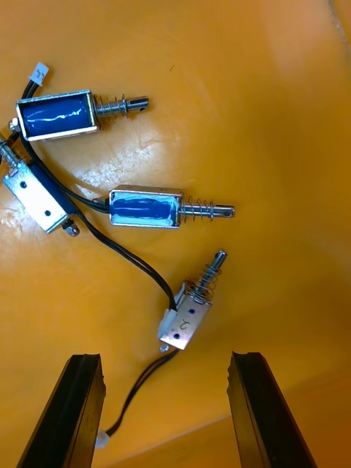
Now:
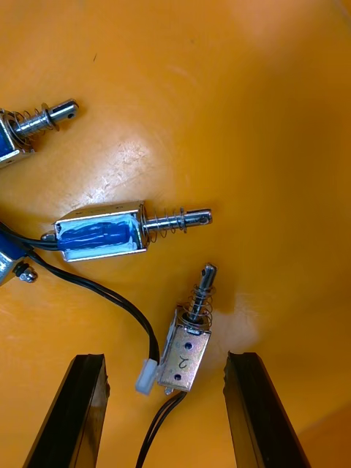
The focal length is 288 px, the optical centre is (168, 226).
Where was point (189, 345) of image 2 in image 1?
[192, 311]
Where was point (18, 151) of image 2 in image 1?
[96, 127]
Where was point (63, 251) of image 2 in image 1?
[111, 215]
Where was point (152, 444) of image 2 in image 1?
[134, 394]
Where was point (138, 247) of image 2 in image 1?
[173, 224]
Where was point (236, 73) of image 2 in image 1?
[276, 107]
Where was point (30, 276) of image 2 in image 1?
[74, 231]
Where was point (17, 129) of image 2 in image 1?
[99, 109]
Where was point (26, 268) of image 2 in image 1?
[72, 224]
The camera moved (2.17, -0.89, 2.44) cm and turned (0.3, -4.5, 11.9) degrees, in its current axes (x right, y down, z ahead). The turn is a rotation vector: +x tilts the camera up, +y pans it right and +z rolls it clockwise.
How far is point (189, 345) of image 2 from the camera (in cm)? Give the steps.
Same point in image 1: (192, 311)
Lens distortion: small
Corrected for the turn = (192, 311) rotated by (-0.3, 4.5, -11.9) degrees = (232, 304)
Disparity in x = 232 - 189 = 43 px
Pixels from centre = 232 - 168 = 64 px
Depth = (focal length · move right - pixels from centre · move ahead) / disparity = (288 · 2.17 - 64 · 2.44) / 43 = (624.96 - 156.16) / 43 = 468.8 / 43 = 10.9 cm
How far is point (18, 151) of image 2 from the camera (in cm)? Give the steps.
Same point in image 1: (96, 127)
Lens distortion: small
Corrected for the turn = (96, 127) rotated by (-0.3, 4.5, -11.9) degrees = (101, 145)
Disparity in x = 101 - 18 = 83 px
Pixels from centre = 101 - 168 = -67 px
Depth = (focal length · move right - pixels from centre · move ahead) / disparity = (288 · 2.17 - (-67) · 2.44) / 83 = (624.96 - (-163.48)) / 83 = 788.44 / 83 = 9.5 cm
